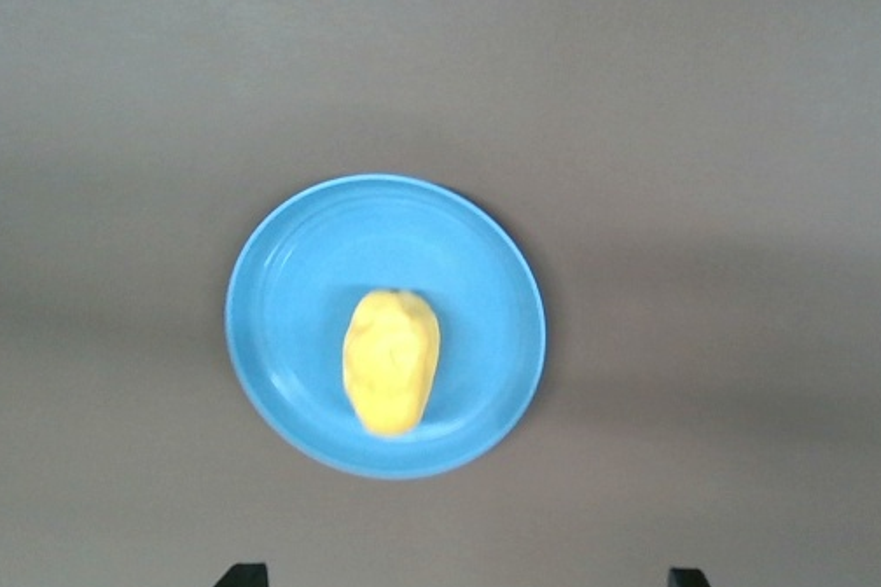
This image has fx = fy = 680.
[request] If the robot moves its gripper to the left, does the gripper head toward the potato?
a: No
b: Yes
[reply] b
[request] The spot occupied by the plate near x=481, y=299 is where the potato near x=390, y=360 needs to end up; what move in the camera's left/right, up/down and forward/back directions gets it there?
a: right by 2.0 in, down by 1.5 in, forward by 1.3 in
b: left by 2.0 in, down by 1.5 in, forward by 1.3 in
c: left by 2.0 in, up by 1.5 in, forward by 1.3 in
d: right by 2.0 in, up by 1.5 in, forward by 1.3 in
[reply] d
